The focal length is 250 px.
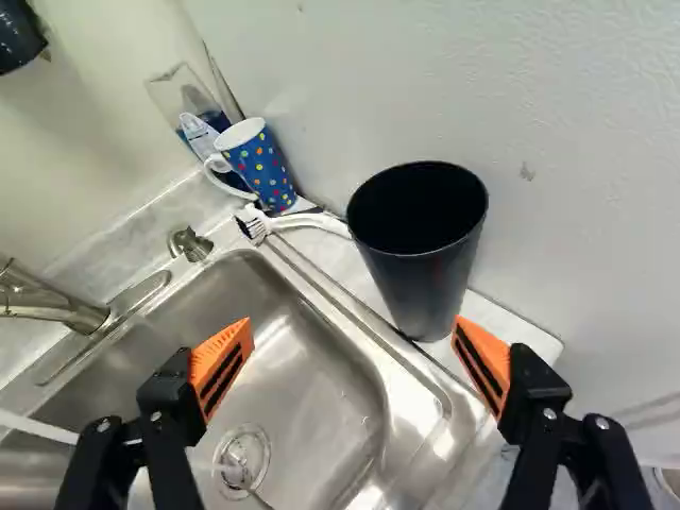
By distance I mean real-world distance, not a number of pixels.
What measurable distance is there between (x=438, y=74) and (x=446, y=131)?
0.036m

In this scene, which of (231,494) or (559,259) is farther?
(231,494)

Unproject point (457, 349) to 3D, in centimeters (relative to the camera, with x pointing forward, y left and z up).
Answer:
(17.4, -7.4, -5.8)

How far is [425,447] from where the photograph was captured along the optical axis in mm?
222

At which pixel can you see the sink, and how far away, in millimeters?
(319, 393), 474 millimeters

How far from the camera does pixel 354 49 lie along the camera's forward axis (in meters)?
0.195

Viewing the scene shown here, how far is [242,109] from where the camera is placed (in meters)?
0.454

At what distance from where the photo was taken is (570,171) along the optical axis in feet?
0.466

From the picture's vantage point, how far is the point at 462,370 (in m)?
0.250

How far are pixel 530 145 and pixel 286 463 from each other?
540 mm

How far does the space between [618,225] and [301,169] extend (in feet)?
1.337

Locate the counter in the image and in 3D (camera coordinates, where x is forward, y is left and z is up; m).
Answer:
(528,332), at (0.255, -0.181, -0.068)

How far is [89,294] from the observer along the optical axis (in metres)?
0.462

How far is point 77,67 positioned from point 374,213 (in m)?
0.500

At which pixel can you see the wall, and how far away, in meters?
(575, 159), 0.136 meters

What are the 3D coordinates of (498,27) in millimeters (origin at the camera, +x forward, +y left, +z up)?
(122, -74, 119)

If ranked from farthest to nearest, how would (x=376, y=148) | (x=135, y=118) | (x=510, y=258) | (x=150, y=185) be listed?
(x=150, y=185), (x=135, y=118), (x=376, y=148), (x=510, y=258)

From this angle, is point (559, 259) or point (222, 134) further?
point (222, 134)

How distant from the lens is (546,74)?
0.121m

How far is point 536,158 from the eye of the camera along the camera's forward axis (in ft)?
0.497
